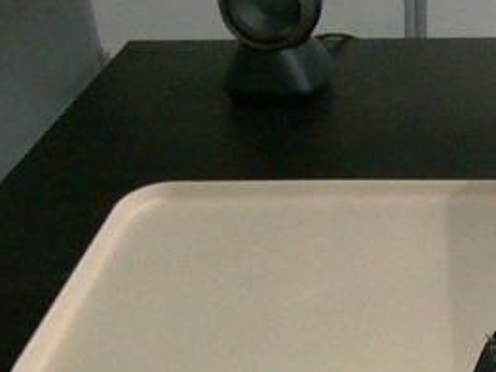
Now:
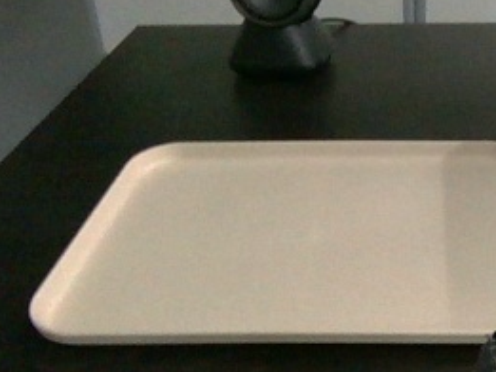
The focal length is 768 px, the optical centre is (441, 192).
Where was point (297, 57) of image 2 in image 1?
[293, 81]
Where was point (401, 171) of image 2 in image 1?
[403, 214]
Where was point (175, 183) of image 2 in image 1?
[165, 228]
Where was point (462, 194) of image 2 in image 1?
[467, 241]
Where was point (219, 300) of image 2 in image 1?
[210, 369]
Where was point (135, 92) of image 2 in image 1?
[125, 119]
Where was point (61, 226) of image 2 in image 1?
[46, 279]
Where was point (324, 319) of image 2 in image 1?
out of view
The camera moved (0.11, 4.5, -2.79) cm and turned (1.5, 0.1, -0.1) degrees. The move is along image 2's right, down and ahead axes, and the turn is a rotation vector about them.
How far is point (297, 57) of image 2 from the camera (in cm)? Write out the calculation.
In image 1: (293, 81)
Lens distortion: small
Corrected for the turn = (293, 81) rotated by (-1.5, -0.1, 0.1) degrees = (292, 101)
Parallax in y = 101 − 57 = 44 px
Pixels from centre = 101 − 192 = -91 px
Depth = (focal length × move down − pixels from centre × move ahead) / parallax = (768 × 4.5 − (-91) × (-2.79)) / 44 = (3456 − 253.89) / 44 = 3202.11 / 44 = 72.8 cm
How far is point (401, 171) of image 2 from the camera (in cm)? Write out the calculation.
In image 1: (403, 214)
Lens distortion: small
Corrected for the turn = (403, 214) rotated by (-1.5, -0.1, 0.1) degrees = (402, 234)
Parallax in y = 234 − 171 = 63 px
Pixels from centre = 234 − 192 = 42 px
Depth = (focal length × move down − pixels from centre × move ahead) / parallax = (768 × 4.5 − 42 × (-2.79)) / 63 = (3456 − (-117.18)) / 63 = 3573.18 / 63 = 56.7 cm
